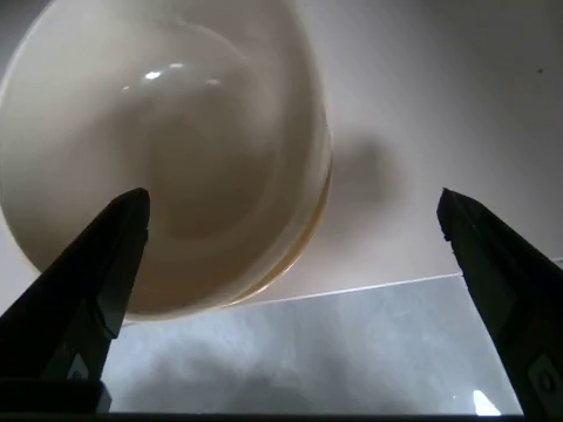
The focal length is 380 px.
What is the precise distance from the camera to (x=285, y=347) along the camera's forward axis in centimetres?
61.2

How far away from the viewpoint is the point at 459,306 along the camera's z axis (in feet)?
1.813

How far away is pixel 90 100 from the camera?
18.9cm

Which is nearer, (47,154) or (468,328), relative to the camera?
(47,154)

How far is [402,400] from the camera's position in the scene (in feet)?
1.870

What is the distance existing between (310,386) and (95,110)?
0.544m

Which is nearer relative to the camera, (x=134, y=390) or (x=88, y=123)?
(x=88, y=123)

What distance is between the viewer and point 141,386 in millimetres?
677

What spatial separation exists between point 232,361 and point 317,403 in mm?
150

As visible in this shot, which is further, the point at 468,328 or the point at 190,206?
the point at 468,328

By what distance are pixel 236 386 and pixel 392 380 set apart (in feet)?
0.821

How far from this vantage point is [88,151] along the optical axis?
0.641 feet

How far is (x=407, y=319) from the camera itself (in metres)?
0.569

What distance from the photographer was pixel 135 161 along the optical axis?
0.202 metres

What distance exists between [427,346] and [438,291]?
8.2 cm

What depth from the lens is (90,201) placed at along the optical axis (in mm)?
194

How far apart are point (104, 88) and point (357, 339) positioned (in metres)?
0.515

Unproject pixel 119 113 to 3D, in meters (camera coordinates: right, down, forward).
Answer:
(-0.084, -0.051, 0.194)

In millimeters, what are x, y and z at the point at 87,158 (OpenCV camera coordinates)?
(-102, -27, 196)

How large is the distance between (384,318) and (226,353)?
10.38 inches

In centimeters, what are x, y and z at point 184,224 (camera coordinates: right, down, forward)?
(-5.0, 0.7, 19.4)
